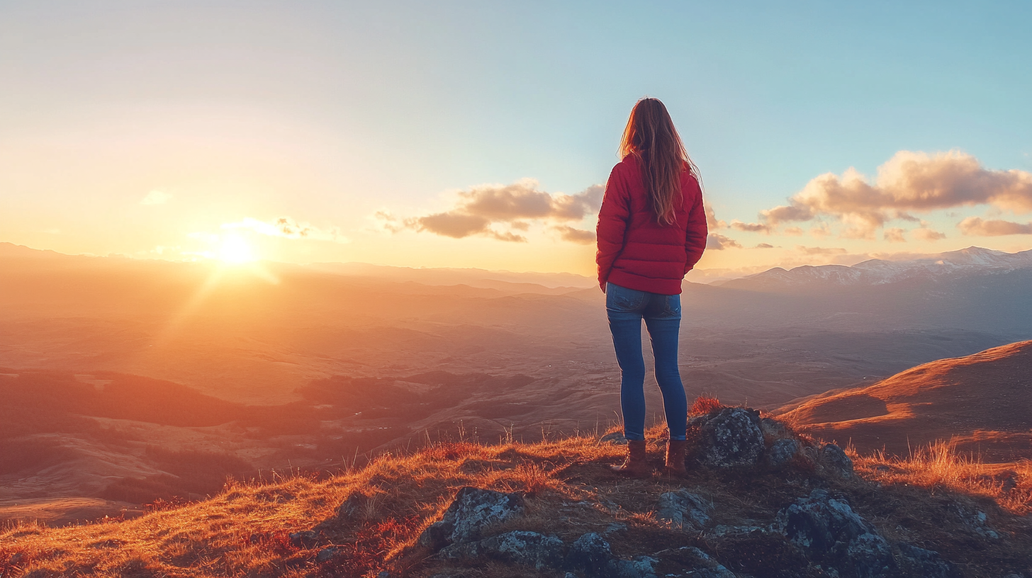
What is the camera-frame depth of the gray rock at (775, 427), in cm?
588.3
